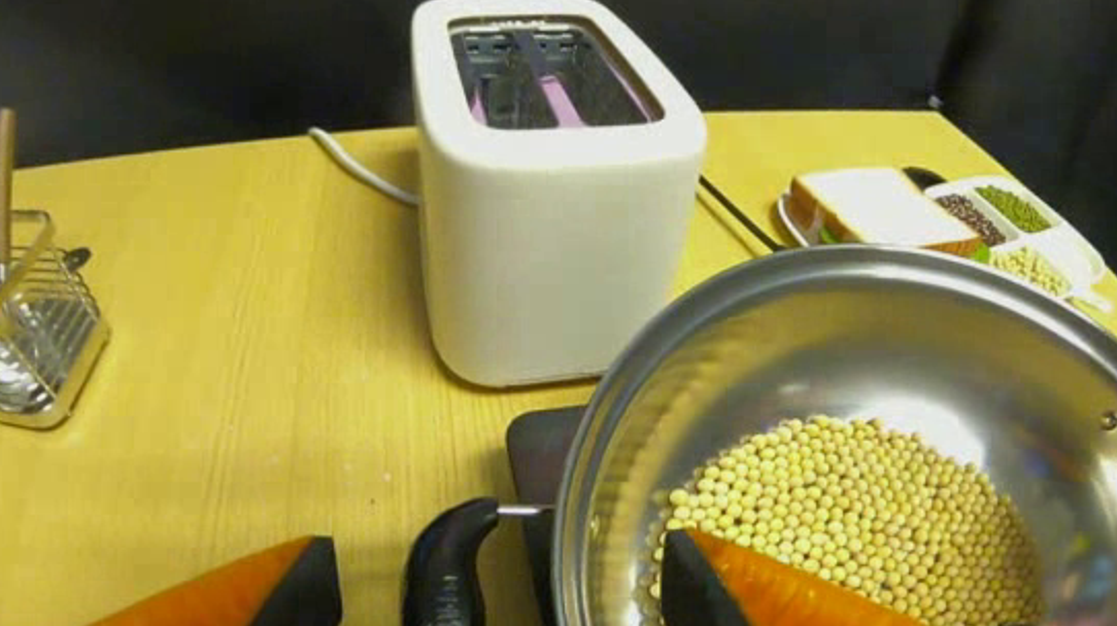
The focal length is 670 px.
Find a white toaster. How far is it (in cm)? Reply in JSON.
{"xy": [520, 320], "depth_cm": 31.2}
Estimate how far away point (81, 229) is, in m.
0.460
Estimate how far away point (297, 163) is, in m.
0.540
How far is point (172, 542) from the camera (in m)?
0.266
